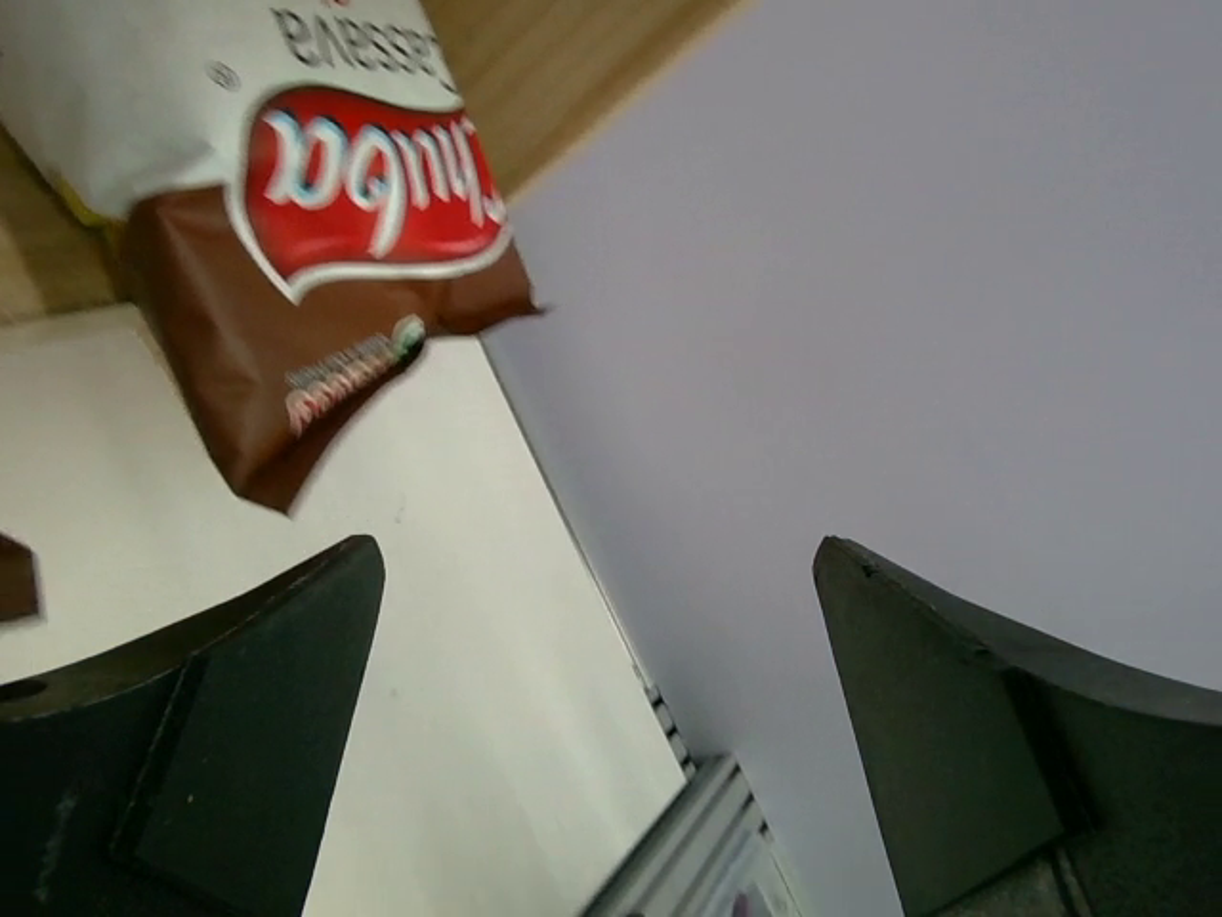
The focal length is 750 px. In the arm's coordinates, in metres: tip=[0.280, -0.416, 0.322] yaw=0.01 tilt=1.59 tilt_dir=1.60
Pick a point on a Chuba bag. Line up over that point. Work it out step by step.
Chuba bag: at (363, 180)
Where the gripper would land: (23, 843)
Gap right in the picture ≈ -0.063 m (measured parallel to the ground, though from here the point appears right of the landing spot)
Gap up in the picture ≈ 0.109 m
Picture right, in the arm's axes = (cos(yaw), sin(yaw)) = (cos(0.01), sin(0.01)) = (1.000, 0.010)
Picture up, in the arm's axes = (-sin(yaw), cos(yaw)) = (-0.010, 1.000)
Move = gap right × picture right + gap up × picture up = -0.063 × (1.000, 0.010) + 0.109 × (-0.010, 1.000) = (-0.064, 0.108) m
Target = tip + move = (0.280, -0.416) + (-0.064, 0.108) = (0.216, -0.308) m
Distance to move = √((-0.064)² + 0.108²) = 0.126 m
Already lined up (within 0.02 m)? 0.126 ≥ 0.02, so no
